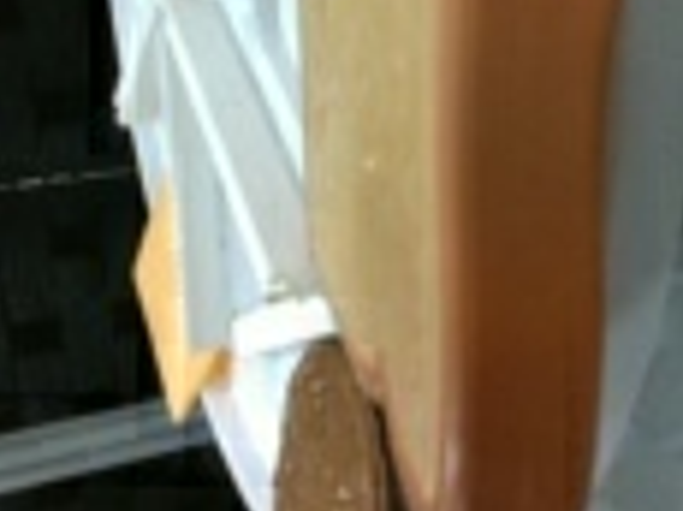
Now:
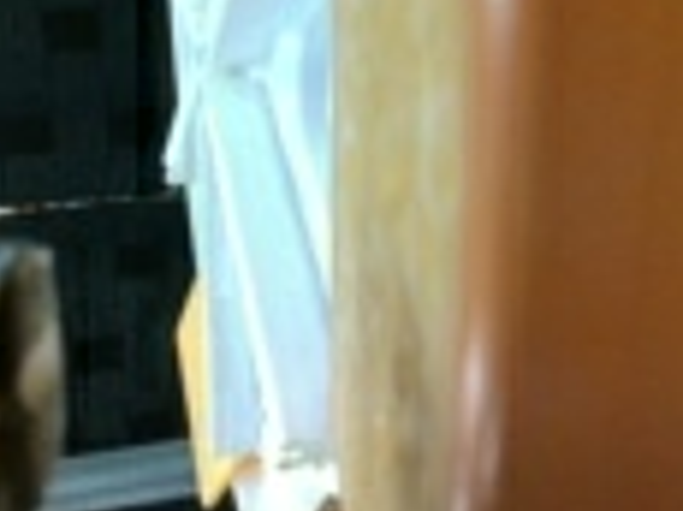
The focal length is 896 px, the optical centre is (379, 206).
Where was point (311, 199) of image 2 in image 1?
[273, 90]
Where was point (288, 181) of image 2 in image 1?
[250, 78]
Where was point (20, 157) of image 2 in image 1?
out of view
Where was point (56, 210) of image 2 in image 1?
out of view
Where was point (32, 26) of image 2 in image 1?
out of view
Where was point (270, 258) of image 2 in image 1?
[242, 139]
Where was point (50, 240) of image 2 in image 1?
out of view
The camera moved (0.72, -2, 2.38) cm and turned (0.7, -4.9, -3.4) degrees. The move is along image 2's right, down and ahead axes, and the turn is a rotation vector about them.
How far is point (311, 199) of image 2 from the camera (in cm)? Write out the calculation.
Same point in image 1: (273, 90)
Lens distortion: small
With the camera's turn undone = (273, 90) rotated by (-0.7, 4.9, 3.4) degrees = (357, 98)
Shift in y = 98 - 199 = -101 px
Pixels from centre = 98 - 206 = -108 px
Depth = (focal length * move down - pixels from centre * move ahead) / shift = (896 * (-2) - (-108) * 2.38) / (-101) = (-1792 - (-257.04)) / (-101) = -1534.96 / (-101) = 15.2 cm
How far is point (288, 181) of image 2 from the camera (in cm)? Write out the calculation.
Same point in image 1: (250, 78)
Lens distortion: small
With the camera's turn undone = (250, 78) rotated by (-0.7, 4.9, 3.4) degrees = (335, 85)
Shift in y = 85 - 181 = -96 px
Pixels from centre = 85 - 206 = -121 px
Depth = (focal length * move down - pixels from centre * move ahead) / shift = (896 * (-2) - (-121) * 2.38) / (-96) = (-1792 - (-287.98)) / (-96) = -1504.02 / (-96) = 15.7 cm
